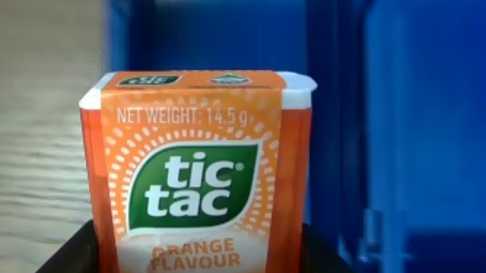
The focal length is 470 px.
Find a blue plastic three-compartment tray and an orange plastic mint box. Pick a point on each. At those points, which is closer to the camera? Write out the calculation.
Blue plastic three-compartment tray: pixel (460, 2), depth: about 24.8 cm
Orange plastic mint box: pixel (197, 135), depth: about 7.5 cm
Compare the depths: 7.5 < 24.8
Closer: orange plastic mint box
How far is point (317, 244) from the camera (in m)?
0.08
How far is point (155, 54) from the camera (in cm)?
24.6
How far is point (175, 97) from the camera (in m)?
0.07
